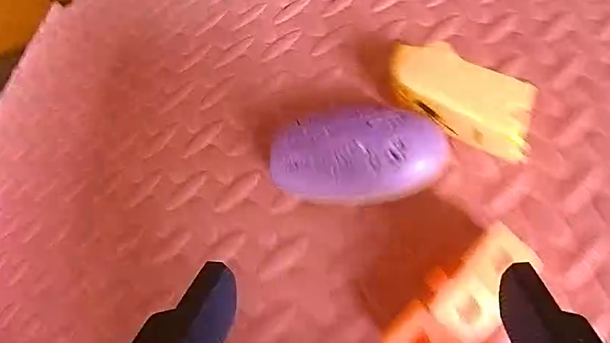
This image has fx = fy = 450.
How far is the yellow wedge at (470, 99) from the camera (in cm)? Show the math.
True size ≈ 6.7 cm
Edges: (390, 61), (529, 128)
Size in pixels = √((529 − 390)² + (128 − 61)²) = 154 px
Distance = focal length × true size ÷ size in pixels = 450 × 6.7 ÷ 154 = 19.6 cm
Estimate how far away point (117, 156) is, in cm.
24.8
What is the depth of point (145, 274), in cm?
20.1
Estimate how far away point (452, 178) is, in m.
0.193
